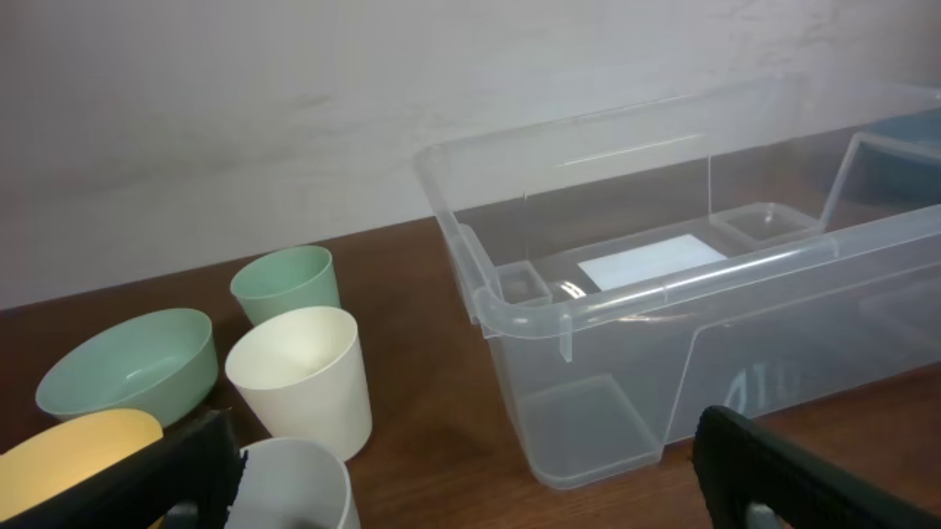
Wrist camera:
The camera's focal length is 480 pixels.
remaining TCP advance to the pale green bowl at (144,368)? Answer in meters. About 0.262 meters.
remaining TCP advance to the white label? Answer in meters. About 0.343 meters.
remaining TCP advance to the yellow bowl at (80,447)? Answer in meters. About 0.149 meters.
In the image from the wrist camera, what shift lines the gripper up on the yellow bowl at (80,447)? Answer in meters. Left: 0.250 meters; down: 0.166 meters.
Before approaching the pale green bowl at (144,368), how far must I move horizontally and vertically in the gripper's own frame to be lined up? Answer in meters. Left: 0.287 meters; down: 0.192 meters.
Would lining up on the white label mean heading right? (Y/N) Y.
